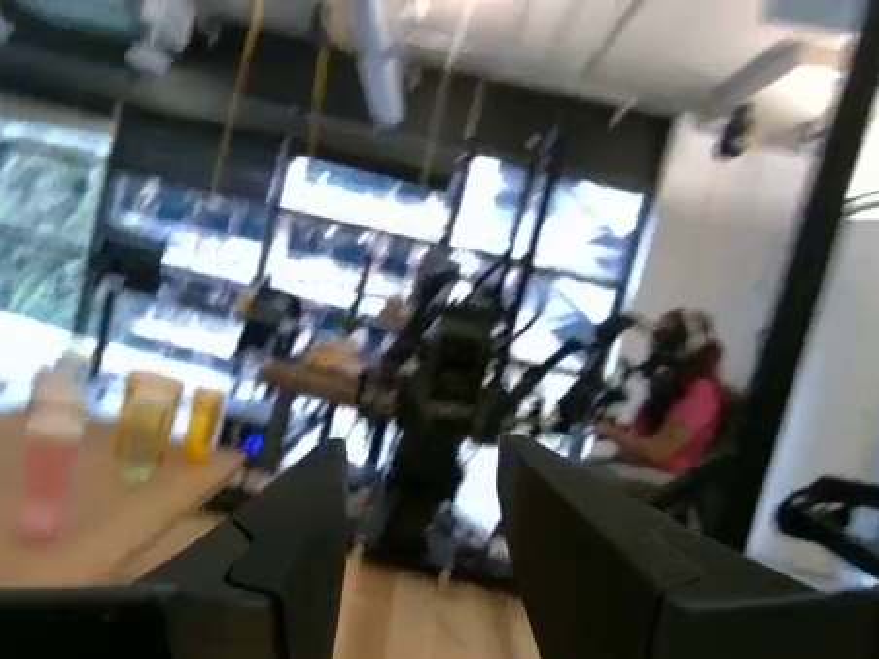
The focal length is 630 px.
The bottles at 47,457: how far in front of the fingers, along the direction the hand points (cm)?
18.6

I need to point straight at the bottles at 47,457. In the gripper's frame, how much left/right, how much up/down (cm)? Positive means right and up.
-17.3, -10.3

